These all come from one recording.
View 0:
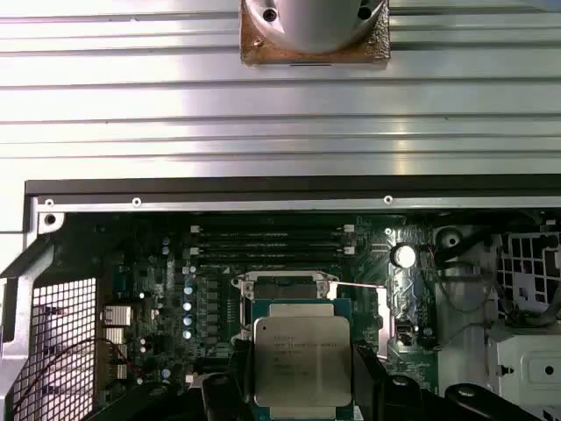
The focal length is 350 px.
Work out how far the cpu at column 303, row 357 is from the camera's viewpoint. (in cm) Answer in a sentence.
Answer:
The distance between the lens and the cpu at column 303, row 357 is 14.5 cm.
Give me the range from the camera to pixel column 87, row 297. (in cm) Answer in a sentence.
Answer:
The z-distance from the camera to pixel column 87, row 297 is 28.8 cm.
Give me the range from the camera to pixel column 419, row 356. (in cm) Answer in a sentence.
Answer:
In camera coordinates, pixel column 419, row 356 has a depth of 32.4 cm.
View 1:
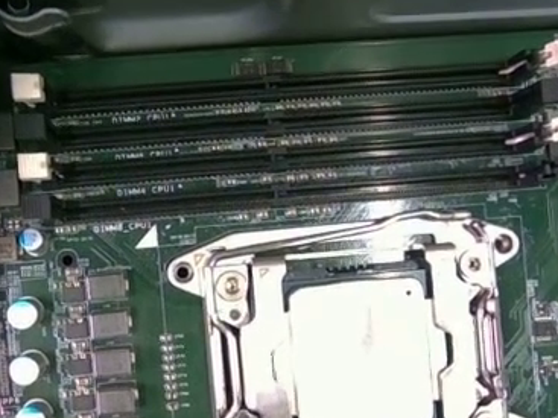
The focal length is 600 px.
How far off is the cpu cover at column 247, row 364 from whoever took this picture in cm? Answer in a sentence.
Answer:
The distance between the lens and the cpu cover at column 247, row 364 is 16.2 cm.
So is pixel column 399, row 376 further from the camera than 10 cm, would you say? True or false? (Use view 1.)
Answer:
true
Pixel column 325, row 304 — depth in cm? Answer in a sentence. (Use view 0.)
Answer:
Pixel column 325, row 304 lies at roughly 15.7 cm from the camera.
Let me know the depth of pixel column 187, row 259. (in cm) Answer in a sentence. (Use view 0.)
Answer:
The distance from the camera to pixel column 187, row 259 is 33.5 cm.
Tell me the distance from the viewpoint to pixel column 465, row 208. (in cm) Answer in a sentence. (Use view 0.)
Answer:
The camera sees pixel column 465, row 208 at a depth of 18.6 cm.
